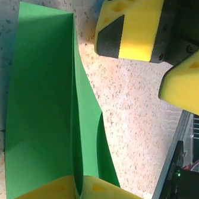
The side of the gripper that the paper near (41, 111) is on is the left.
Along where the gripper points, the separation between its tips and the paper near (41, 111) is 0.04 meters.
